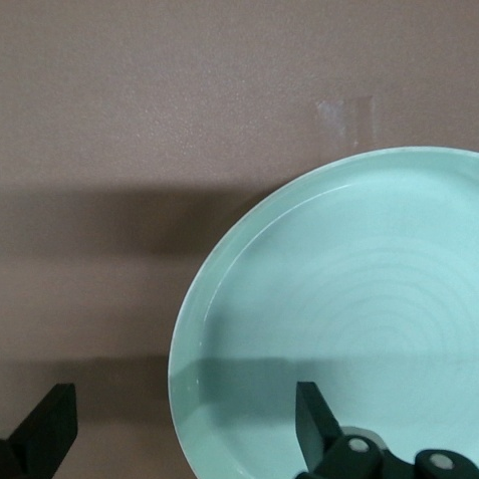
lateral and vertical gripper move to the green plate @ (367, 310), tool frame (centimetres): right by 7.8, up by 3.3
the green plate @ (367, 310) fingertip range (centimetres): 8.5
